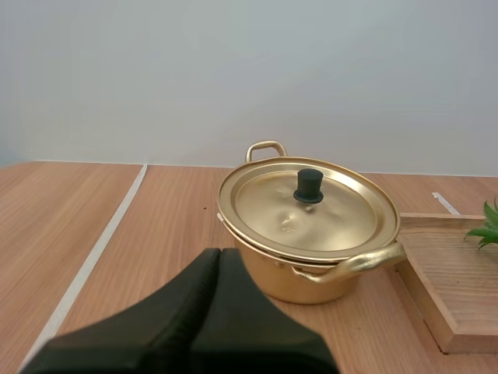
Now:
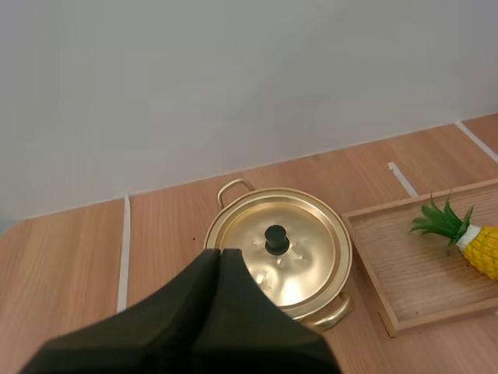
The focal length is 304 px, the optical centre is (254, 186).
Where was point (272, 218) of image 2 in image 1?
hidden
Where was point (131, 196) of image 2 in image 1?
[150, 165]
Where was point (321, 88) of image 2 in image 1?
[372, 92]
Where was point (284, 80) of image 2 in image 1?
[338, 71]
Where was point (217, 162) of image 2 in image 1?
hidden
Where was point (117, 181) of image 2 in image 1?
[142, 143]
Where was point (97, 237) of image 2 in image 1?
[101, 187]
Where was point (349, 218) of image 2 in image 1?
hidden
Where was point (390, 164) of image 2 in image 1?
[434, 194]
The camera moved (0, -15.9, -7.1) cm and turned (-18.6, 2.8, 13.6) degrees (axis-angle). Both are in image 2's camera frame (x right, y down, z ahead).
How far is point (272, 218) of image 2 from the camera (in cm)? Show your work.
Match in image 1: hidden, so can't triangulate
Estimated depth ≈ 37.7 cm
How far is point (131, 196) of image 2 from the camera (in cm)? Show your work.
Match in image 1: (150, 165)
Lens distortion: small
Without the rotation = (150, 165) rotated by (18.6, -2.8, -13.6) degrees = (111, 90)
Shift in y = 90 − 196 = -106 px
Pixels from centre = 90 − 186 = -96 px
Depth = (focal length × move down − pixels from centre × move ahead) ÷ shift = (304 × (-15.9) − (-96) × (-7.1)) ÷ (-106) = (-4833.6 − 681.6) ÷ (-106) = -5515.2 ÷ (-106) = 52.0 cm
